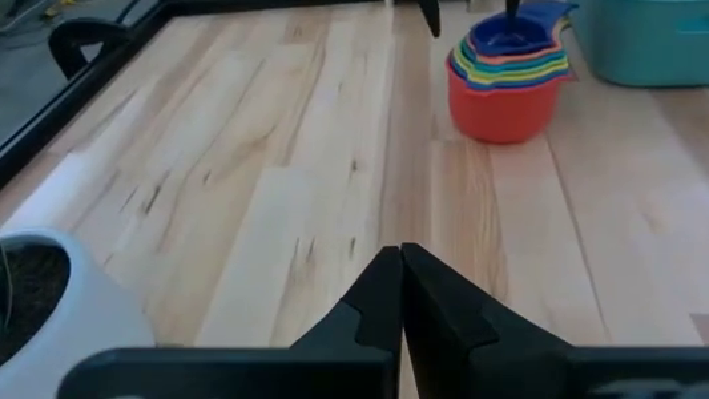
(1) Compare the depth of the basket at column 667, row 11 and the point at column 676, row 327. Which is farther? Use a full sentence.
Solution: Between the basket at column 667, row 11 and the point at column 676, row 327, the greater distance from the camera belongs to the basket at column 667, row 11.
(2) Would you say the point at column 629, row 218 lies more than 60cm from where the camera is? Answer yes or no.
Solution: No.
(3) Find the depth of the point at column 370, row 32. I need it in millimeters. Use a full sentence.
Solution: The distance from the camera to the point at column 370, row 32 is 486mm.
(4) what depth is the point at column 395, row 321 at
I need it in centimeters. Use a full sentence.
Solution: Seen from the camera, the point at column 395, row 321 lies at a depth of 6.8cm.
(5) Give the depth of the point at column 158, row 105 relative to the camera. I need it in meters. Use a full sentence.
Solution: In this image, the depth of the point at column 158, row 105 is roughly 0.427m.
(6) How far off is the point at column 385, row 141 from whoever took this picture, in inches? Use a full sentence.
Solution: From the viewpoint of this photo, the point at column 385, row 141 is 13.6in away.
